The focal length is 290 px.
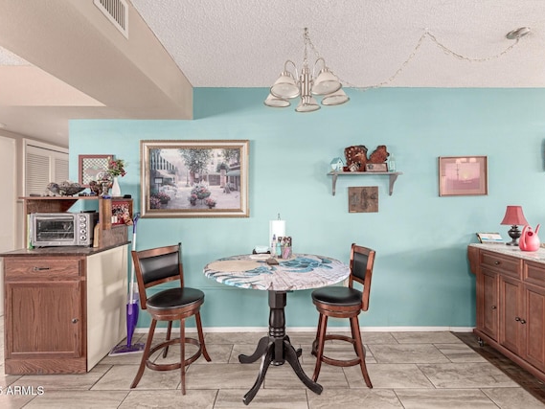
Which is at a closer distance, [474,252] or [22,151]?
[474,252]

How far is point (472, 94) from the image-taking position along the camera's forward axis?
2.97m

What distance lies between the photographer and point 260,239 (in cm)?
306

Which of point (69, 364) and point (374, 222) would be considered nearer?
point (69, 364)

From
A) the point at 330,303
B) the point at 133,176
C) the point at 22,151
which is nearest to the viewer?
the point at 330,303

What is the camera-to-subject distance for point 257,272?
6.72 ft

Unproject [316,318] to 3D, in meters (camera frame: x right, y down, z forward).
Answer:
(0.47, 1.20, 3.02)

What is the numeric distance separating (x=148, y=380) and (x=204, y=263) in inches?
44.2

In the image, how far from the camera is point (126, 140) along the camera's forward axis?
308 centimetres

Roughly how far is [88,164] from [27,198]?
0.68 metres

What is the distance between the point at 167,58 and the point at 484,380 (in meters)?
3.56

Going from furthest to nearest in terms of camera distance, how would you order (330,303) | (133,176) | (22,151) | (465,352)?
1. (22,151)
2. (133,176)
3. (465,352)
4. (330,303)

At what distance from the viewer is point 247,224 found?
120 inches

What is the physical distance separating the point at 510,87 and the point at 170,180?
3.70 meters

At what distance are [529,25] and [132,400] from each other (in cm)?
379

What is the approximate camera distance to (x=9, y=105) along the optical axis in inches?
107

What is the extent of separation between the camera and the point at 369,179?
3.01 meters

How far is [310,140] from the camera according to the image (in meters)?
3.03

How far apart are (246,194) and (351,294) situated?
4.70ft

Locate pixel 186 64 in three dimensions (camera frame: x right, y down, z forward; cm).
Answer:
(-76, -124, 259)

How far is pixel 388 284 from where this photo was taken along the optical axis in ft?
9.91

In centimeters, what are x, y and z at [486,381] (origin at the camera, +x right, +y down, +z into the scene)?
(162, 134, 213)
